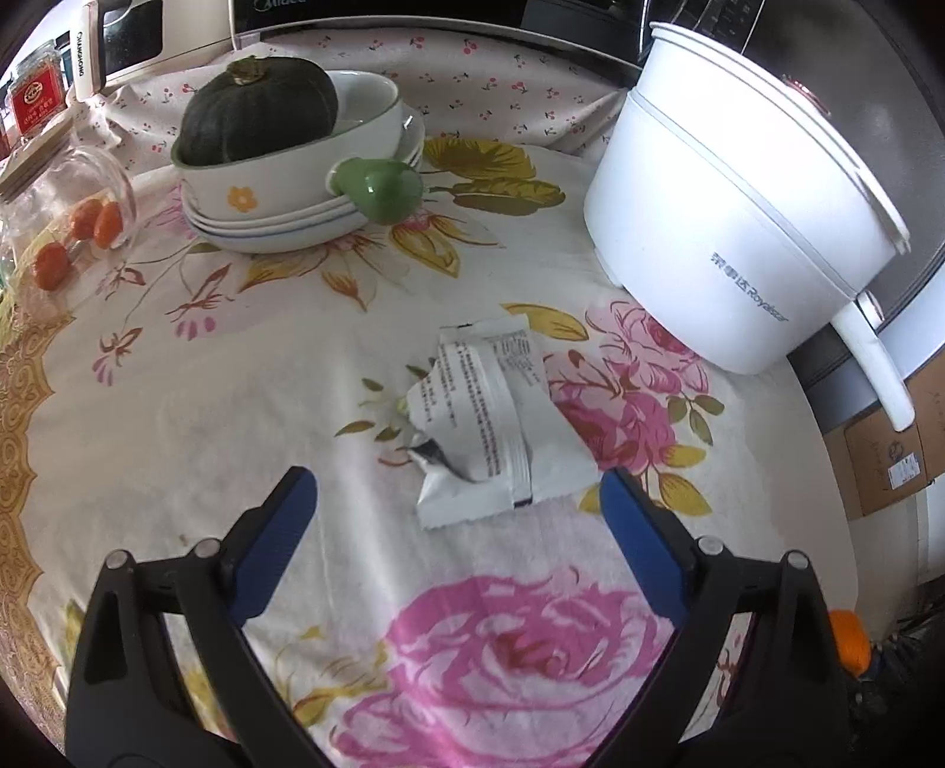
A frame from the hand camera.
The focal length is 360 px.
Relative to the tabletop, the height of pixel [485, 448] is 20 mm.
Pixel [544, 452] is 24 mm above the tabletop.
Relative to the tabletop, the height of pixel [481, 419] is 20 mm.
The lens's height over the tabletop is 156 mm.
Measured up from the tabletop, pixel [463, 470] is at 16 mm.
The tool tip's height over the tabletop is 26 mm.
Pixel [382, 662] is 0 mm above the tabletop.
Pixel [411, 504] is 0 mm above the tabletop.
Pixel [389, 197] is 64 mm above the tabletop.
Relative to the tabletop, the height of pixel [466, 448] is 18 mm.
